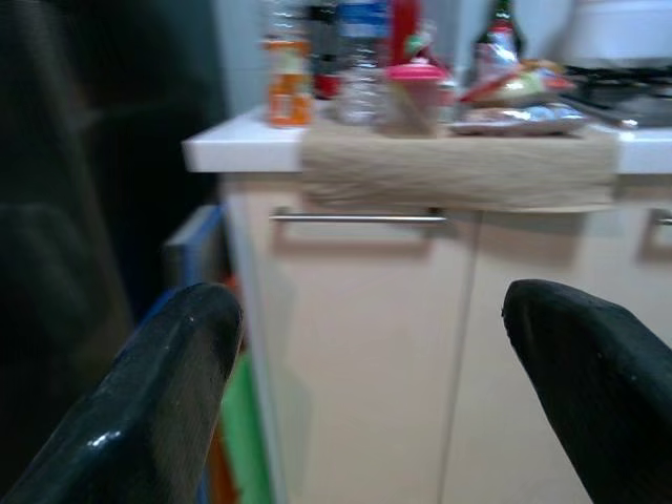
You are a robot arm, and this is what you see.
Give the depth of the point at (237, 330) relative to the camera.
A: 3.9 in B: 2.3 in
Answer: A
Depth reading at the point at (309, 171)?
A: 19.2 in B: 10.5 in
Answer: A
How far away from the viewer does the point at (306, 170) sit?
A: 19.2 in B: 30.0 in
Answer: A
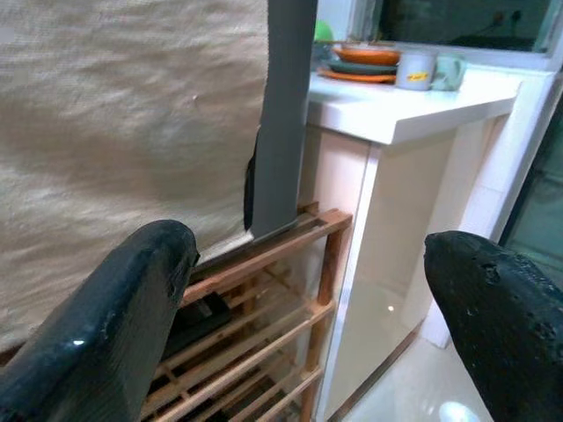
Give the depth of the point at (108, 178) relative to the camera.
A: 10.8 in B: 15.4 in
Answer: A
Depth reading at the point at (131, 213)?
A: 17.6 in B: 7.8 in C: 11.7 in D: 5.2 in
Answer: C
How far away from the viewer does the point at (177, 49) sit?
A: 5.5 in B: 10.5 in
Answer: B
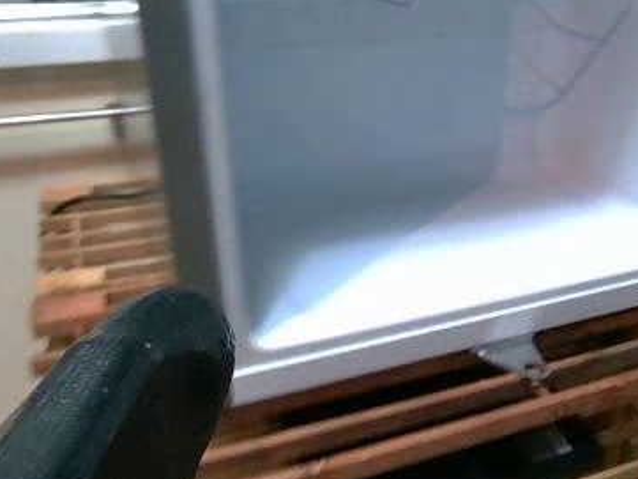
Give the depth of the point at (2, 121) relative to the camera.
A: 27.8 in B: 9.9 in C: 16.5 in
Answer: A
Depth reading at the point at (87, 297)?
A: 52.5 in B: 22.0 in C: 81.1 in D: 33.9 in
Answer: B
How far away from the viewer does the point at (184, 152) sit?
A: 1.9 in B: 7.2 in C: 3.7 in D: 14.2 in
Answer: D
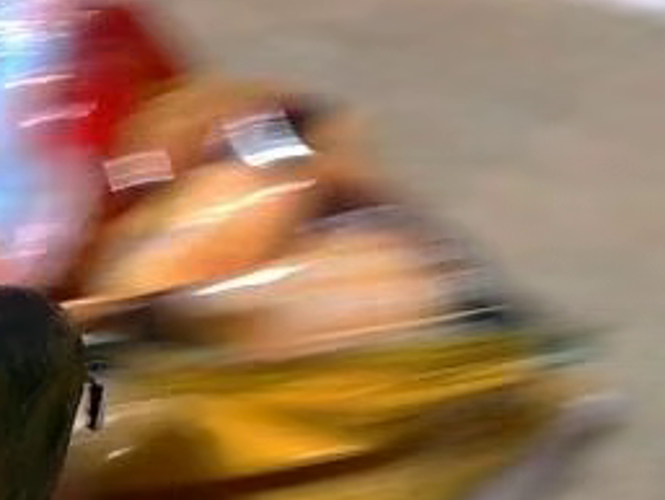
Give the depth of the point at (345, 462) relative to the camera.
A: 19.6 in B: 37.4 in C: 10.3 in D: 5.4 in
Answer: D
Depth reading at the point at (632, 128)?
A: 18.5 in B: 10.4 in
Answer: B
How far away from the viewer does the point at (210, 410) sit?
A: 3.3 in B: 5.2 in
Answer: B
